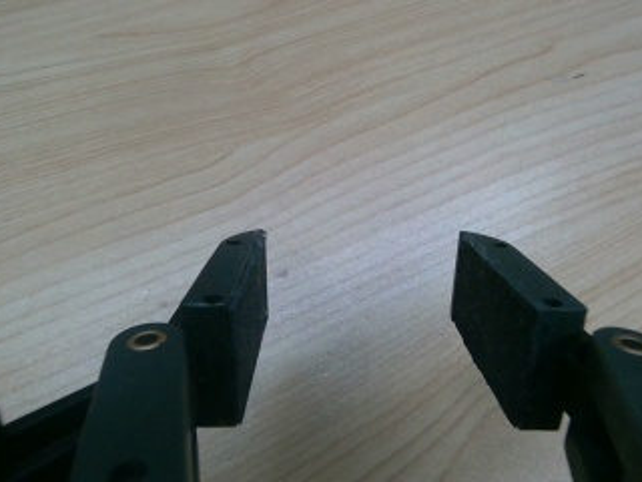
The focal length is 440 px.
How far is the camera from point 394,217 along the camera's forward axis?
6.09 inches

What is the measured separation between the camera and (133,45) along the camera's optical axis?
0.203 meters

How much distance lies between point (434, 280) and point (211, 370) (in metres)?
0.088

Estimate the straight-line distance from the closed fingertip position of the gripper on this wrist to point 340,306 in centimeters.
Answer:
2.7

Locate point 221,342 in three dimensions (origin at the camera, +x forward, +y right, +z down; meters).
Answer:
(0.073, -0.017, 0.017)

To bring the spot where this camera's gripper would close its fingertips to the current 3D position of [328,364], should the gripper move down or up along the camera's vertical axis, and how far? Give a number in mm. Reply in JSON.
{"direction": "down", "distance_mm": 29}

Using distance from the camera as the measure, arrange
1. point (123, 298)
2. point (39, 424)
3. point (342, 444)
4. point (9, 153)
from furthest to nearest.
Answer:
point (9, 153)
point (123, 298)
point (342, 444)
point (39, 424)

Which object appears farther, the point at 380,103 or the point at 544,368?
the point at 380,103

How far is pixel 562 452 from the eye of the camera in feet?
0.382

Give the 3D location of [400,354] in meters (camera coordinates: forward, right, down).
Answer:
(0.130, 0.024, 0.034)

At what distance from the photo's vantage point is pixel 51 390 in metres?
0.123

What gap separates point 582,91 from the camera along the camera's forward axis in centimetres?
18.9

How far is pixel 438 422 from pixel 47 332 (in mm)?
119

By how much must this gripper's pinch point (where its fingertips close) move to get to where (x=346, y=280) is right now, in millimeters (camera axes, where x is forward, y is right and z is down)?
(28, -1, 5)

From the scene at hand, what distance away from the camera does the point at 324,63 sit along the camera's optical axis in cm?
19.7

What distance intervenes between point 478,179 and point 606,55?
0.105m

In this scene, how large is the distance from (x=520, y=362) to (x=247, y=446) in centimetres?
7.7

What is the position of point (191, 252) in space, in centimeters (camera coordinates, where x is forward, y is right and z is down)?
(14.7, -4.4, 0.4)

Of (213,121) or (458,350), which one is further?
(213,121)

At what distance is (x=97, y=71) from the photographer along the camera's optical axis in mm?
193

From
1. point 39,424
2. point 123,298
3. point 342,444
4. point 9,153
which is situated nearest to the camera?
point 39,424

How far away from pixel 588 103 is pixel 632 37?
0.190 feet

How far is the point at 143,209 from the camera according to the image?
155mm

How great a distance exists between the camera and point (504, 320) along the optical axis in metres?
0.080

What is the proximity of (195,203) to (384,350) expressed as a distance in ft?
0.273

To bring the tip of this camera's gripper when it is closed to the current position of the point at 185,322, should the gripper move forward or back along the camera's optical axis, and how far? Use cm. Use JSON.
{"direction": "back", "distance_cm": 4.2}

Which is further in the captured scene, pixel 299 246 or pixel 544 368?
pixel 299 246
